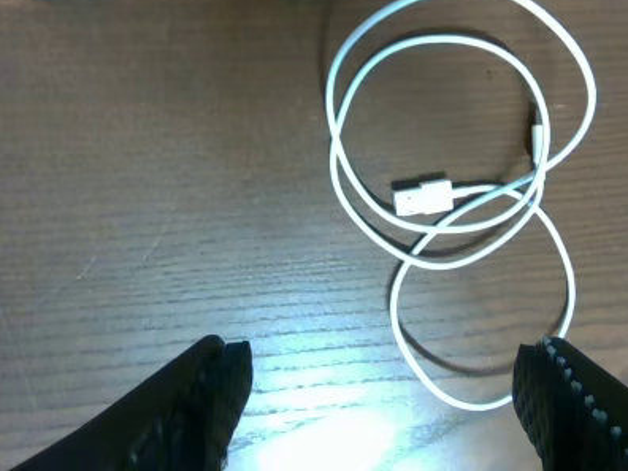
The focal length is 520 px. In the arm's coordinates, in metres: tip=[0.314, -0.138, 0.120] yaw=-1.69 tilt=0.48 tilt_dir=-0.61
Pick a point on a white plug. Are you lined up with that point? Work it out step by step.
White plug: at (424, 200)
Going straight down, the gripper lands at: (310, 252)
Gap right in the picture ≈ 0.050 m
Gap up in the picture ≈ 0.023 m
Picture right, in the arm's axes = (cos(yaw), sin(yaw)) = (cos(-1.69), sin(-1.69)) = (-0.119, -0.993)
Picture up, in the arm's axes = (-sin(yaw), cos(yaw)) = (0.993, -0.119)
Move = gap right × picture right + gap up × picture up = 0.050 × (-0.119, -0.993) + 0.023 × (0.993, -0.119) = (0.017, -0.052) m
Target = tip + move = (0.314, -0.138) + (0.017, -0.052) = (0.331, -0.190) m
Length of the move = √(0.017² + (-0.052)²) = 0.055 m
Lined up (within 0.02 m)? 0.055 ≥ 0.02, so no
